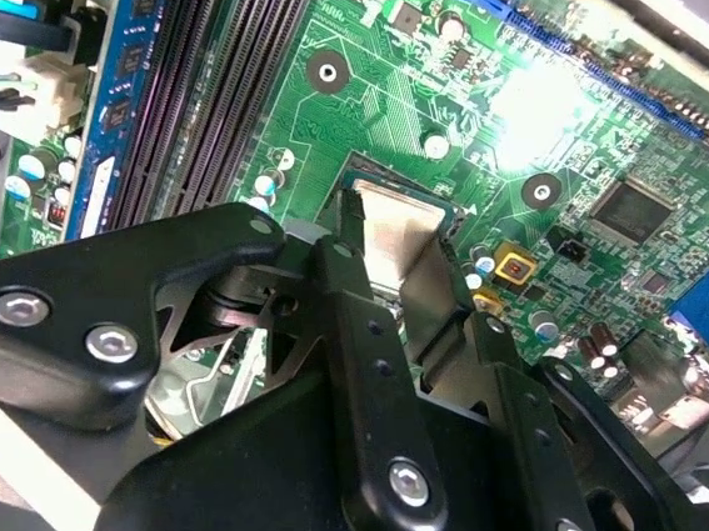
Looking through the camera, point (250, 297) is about 10.9 centimetres away.
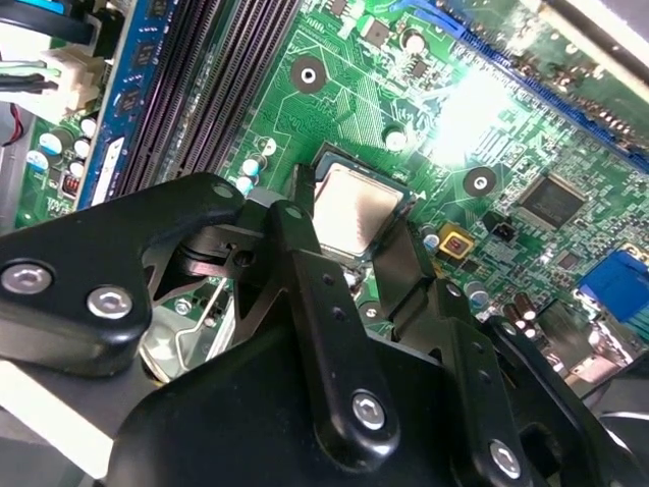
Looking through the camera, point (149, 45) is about 11.6 centimetres away.
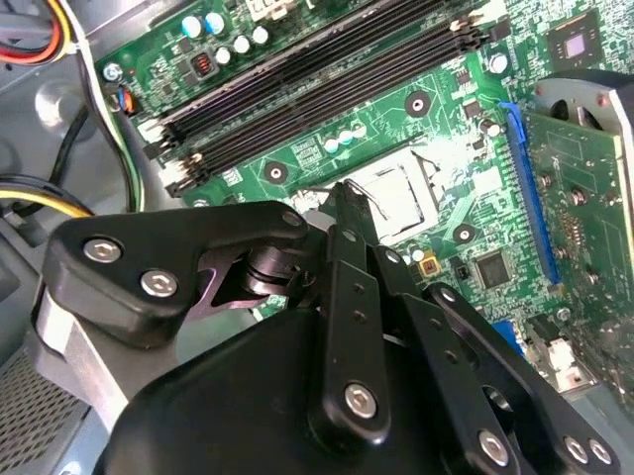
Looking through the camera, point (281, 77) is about 17.0 centimetres away.
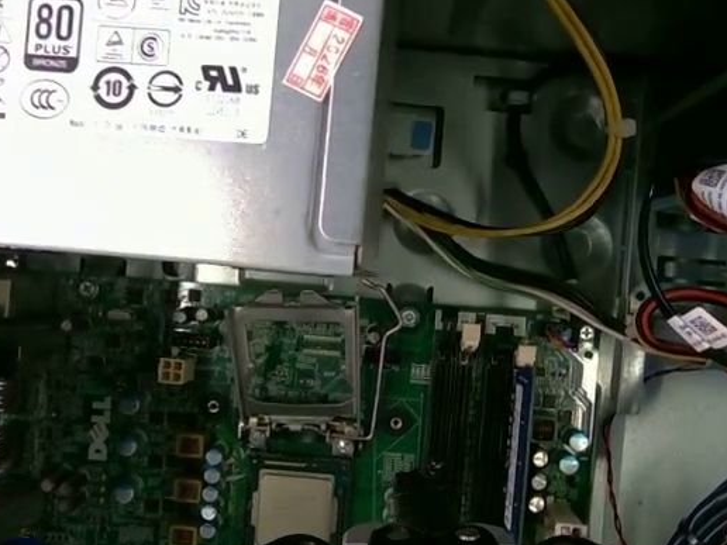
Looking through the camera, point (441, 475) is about 22.5 centimetres away.
